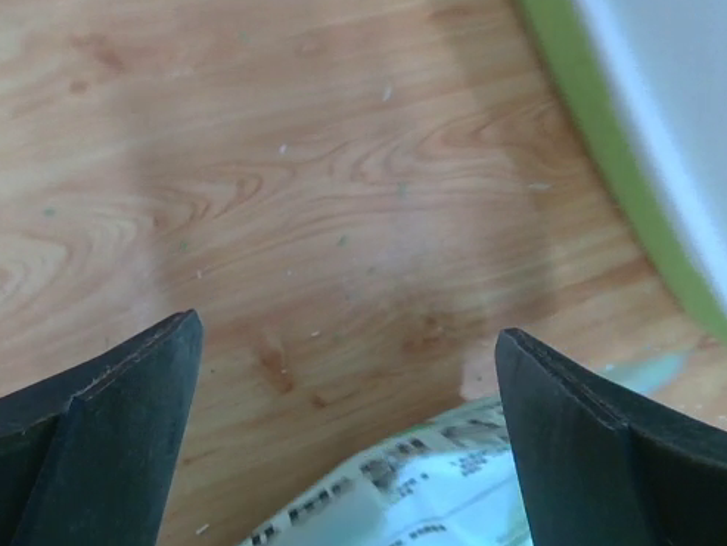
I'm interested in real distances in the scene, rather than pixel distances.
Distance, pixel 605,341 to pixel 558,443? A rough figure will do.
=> 29 cm
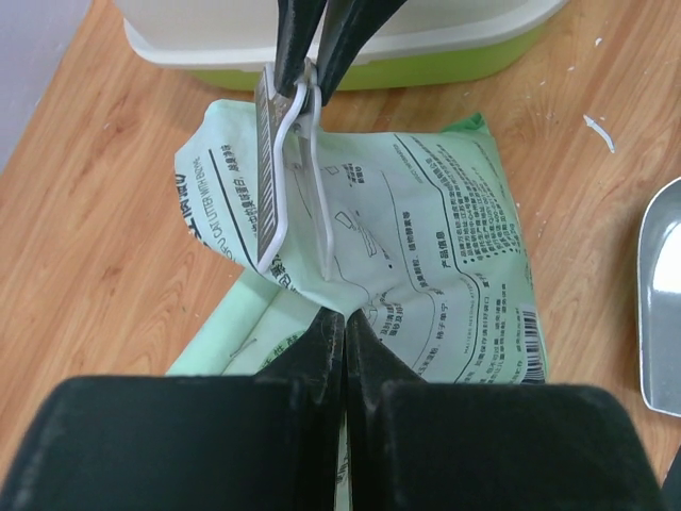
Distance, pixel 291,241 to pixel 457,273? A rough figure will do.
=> 9 cm
